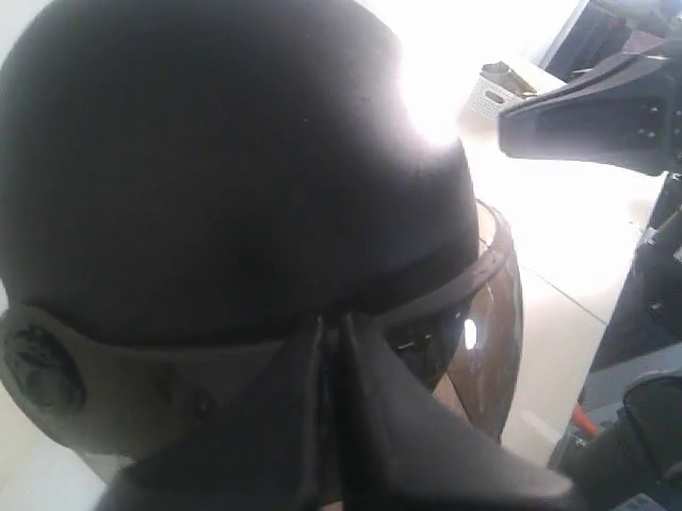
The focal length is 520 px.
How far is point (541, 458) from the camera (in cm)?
60.9
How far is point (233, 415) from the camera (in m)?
0.072
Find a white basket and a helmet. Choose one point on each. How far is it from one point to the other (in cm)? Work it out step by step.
White basket: at (488, 98), depth ≈ 128.6 cm
Helmet: at (224, 176), depth ≈ 13.7 cm
Offset across the image ≈ 50.3 cm
Depth offset = 128.6 - 13.7 = 114.9 cm
Straight-line distance = sqrt(offset across the image^2 + depth offset^2) = sqrt(50.3^2 + 114.9^2) = 125.4 cm
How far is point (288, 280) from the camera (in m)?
0.137
